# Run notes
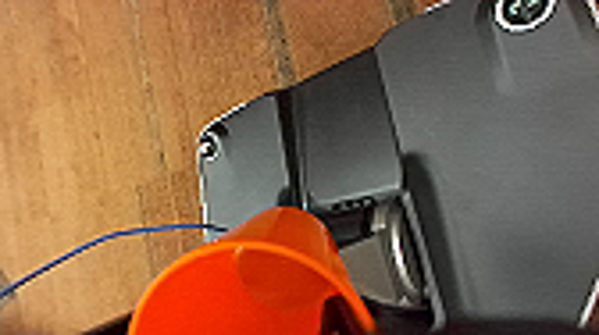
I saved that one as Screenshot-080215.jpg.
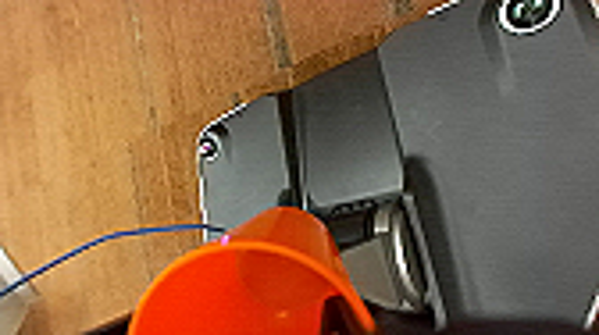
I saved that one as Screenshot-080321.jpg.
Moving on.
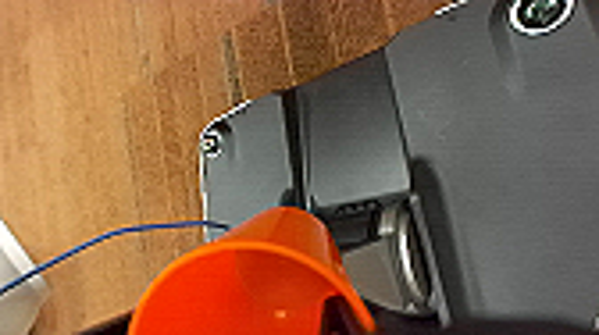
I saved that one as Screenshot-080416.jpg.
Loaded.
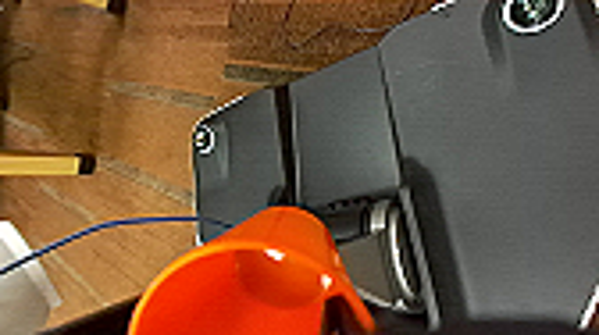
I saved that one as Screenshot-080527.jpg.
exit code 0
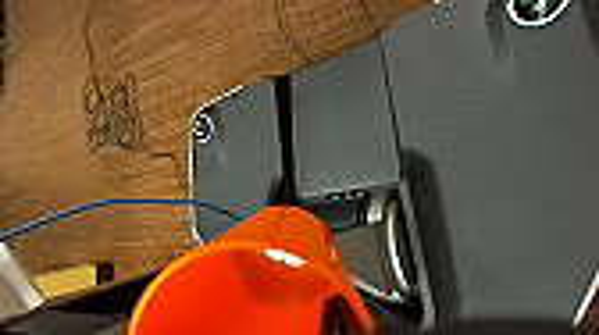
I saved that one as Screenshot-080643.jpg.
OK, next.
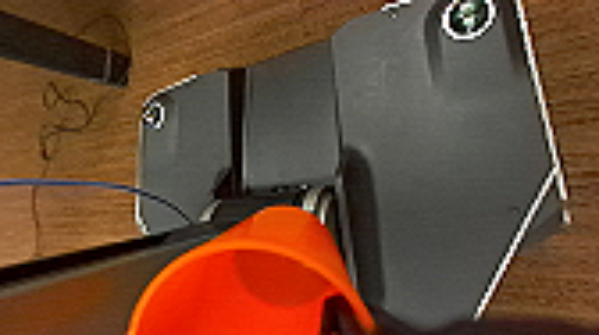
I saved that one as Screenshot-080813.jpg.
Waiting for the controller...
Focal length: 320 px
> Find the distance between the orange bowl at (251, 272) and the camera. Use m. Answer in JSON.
{"result_m": 0.18}
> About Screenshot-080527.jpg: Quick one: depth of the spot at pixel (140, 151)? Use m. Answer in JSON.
{"result_m": 1.19}
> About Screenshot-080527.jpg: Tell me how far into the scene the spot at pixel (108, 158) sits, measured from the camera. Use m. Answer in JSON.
{"result_m": 1.31}
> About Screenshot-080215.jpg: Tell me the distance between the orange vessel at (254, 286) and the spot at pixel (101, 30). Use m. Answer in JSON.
{"result_m": 1.61}
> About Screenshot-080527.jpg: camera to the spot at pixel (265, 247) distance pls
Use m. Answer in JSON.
{"result_m": 0.12}
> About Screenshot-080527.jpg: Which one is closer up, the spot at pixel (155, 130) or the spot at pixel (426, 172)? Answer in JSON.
{"result": "spot at pixel (426, 172)"}
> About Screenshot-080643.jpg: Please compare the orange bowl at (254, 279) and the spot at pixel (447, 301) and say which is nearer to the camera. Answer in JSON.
{"result": "orange bowl at (254, 279)"}
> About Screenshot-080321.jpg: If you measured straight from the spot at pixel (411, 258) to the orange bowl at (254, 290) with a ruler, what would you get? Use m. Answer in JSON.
{"result_m": 0.28}
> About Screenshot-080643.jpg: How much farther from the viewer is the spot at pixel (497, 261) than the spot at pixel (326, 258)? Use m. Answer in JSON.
{"result_m": 0.24}
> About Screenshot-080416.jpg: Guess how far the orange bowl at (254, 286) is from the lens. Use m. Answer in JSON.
{"result_m": 0.16}
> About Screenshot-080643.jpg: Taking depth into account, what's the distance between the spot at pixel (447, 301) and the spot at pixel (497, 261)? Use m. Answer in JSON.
{"result_m": 0.07}
